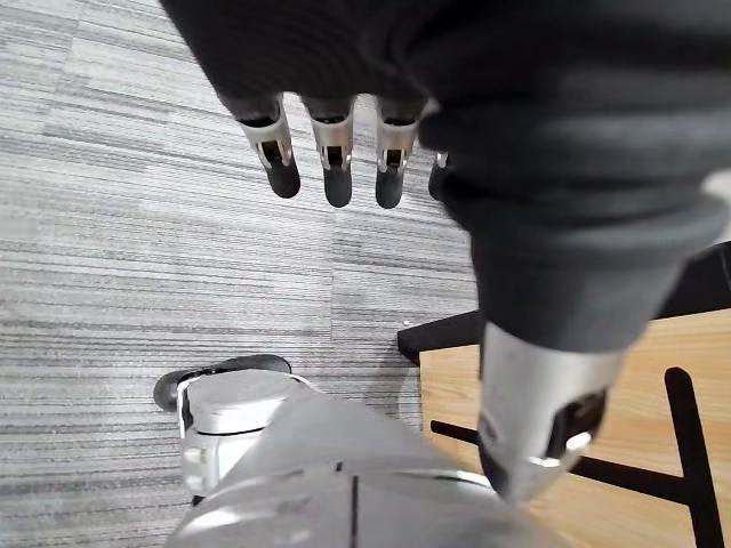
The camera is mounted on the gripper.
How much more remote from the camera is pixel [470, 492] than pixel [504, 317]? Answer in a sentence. The distance from the camera to pixel [470, 492] exceeds that to pixel [504, 317] by 5.2 centimetres.
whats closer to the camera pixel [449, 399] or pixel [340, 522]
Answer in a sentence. In this photo, of pixel [449, 399] and pixel [340, 522], the one closer to the camera is pixel [340, 522].
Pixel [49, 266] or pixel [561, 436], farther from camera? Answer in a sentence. Of pixel [49, 266] and pixel [561, 436], the more remote from the camera is pixel [49, 266].
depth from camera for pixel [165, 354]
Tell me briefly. Pixel [165, 354] sits 51.8 centimetres from the camera.
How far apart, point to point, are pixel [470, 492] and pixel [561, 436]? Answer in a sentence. Taking depth into account, pixel [470, 492] and pixel [561, 436] are 6.1 centimetres apart.
